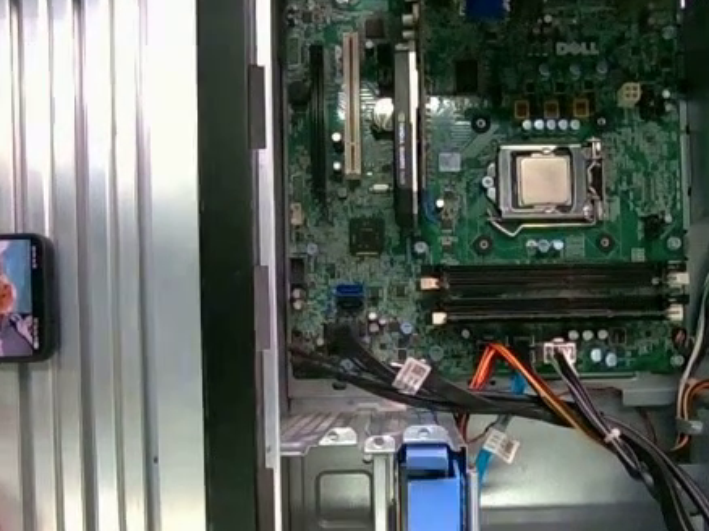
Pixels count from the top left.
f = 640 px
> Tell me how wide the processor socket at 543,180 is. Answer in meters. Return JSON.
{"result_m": 0.052}
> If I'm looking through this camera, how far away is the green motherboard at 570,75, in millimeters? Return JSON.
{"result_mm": 394}
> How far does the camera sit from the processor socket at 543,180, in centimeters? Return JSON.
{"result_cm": 38.9}
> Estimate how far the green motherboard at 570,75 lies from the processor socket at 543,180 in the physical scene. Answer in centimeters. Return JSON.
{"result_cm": 6.9}
